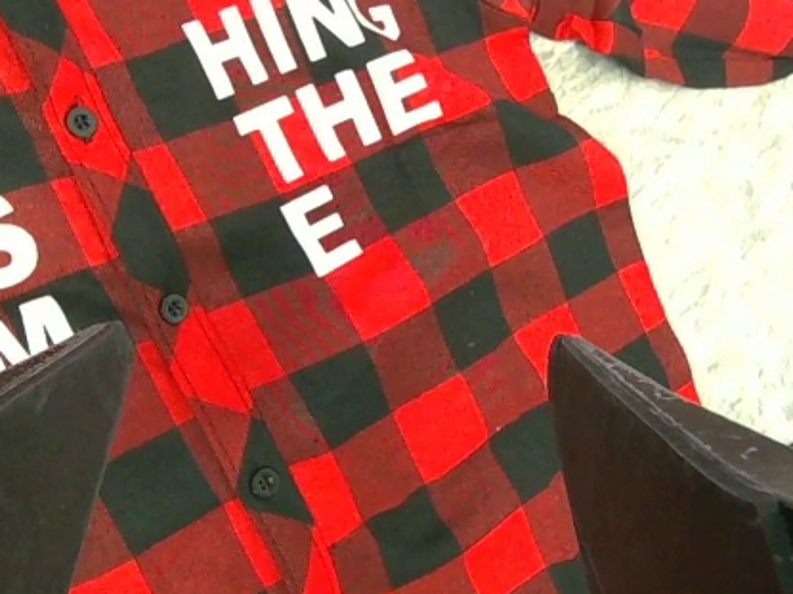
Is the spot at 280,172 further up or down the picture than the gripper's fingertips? Up.
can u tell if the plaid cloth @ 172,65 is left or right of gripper Left.
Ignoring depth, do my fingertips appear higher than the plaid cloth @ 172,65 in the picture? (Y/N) N.
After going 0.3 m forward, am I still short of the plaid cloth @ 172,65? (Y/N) N.
